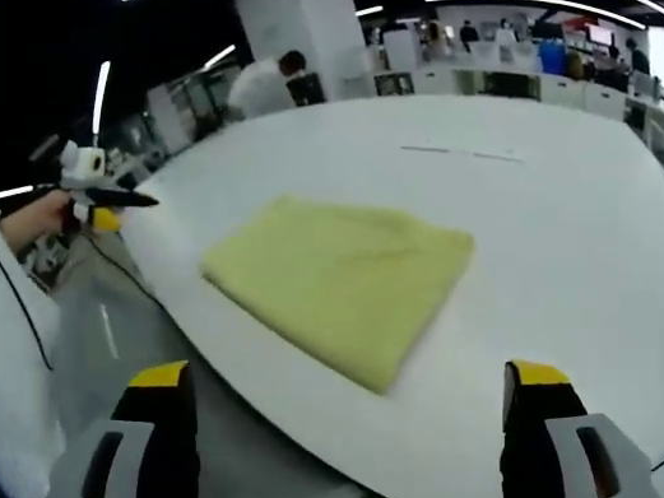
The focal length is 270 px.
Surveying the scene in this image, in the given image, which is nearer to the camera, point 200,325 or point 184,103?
point 200,325

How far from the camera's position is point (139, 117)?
499.5 cm

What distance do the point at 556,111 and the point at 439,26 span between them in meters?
4.092

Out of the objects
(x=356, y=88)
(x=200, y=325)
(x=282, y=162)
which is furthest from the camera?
(x=356, y=88)

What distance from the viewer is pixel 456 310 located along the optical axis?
248mm

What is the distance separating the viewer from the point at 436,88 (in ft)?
6.534

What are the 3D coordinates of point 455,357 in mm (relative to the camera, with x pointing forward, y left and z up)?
(212, -110, -99)

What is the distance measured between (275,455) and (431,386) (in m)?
0.153

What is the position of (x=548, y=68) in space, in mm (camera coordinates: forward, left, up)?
(1291, -1753, 1509)

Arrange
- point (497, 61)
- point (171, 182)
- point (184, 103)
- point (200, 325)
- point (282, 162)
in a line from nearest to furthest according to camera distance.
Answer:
point (200, 325) < point (282, 162) < point (171, 182) < point (497, 61) < point (184, 103)

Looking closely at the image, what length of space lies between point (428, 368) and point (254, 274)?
10.60 inches

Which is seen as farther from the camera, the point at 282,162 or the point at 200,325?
the point at 282,162

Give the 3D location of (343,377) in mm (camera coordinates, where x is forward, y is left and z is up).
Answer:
(232, -9, -120)

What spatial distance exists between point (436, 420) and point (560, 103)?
2439 mm

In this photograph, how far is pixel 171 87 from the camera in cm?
526.6

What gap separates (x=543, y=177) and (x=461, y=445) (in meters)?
0.449

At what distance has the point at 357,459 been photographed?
0.554 ft

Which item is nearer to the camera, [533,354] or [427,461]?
[427,461]

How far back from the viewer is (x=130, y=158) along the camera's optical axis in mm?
4540

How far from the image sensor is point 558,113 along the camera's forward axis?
1.903 feet

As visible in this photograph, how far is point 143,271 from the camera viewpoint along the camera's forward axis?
0.513 m

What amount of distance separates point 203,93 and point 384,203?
7842mm

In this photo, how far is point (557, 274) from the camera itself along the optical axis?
228 mm
